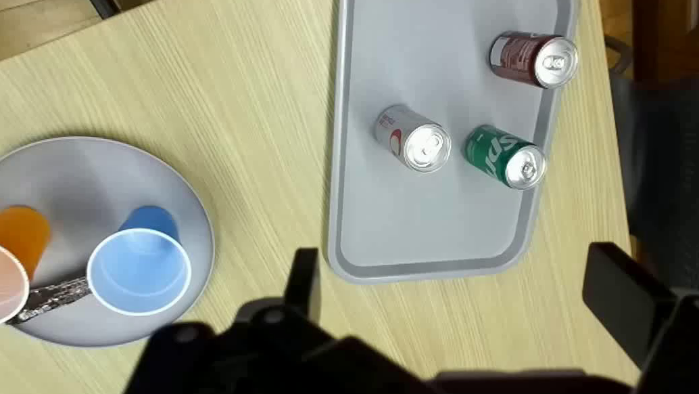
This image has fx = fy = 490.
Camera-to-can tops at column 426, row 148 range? 52.6 cm
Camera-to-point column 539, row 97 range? 65.6 cm
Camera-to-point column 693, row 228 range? 89.6 cm
